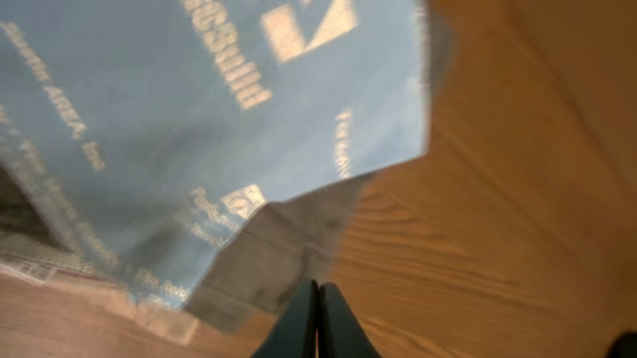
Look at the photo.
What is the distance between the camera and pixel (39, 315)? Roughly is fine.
~21 centimeters
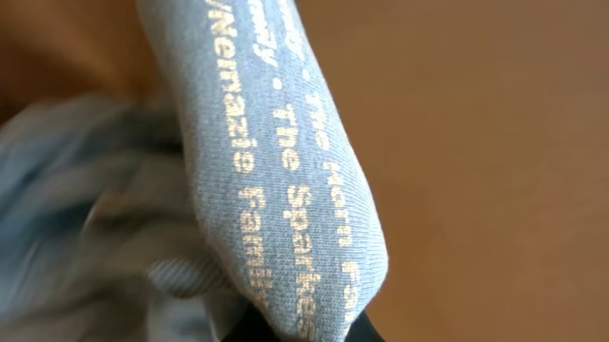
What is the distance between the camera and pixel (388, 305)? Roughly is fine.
~43 centimeters
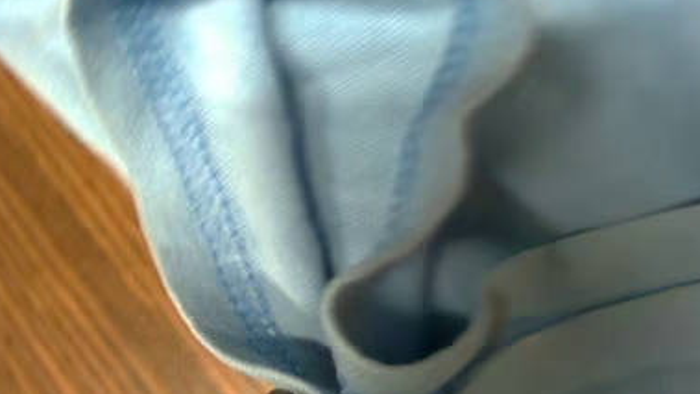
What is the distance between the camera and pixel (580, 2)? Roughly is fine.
~9 centimeters
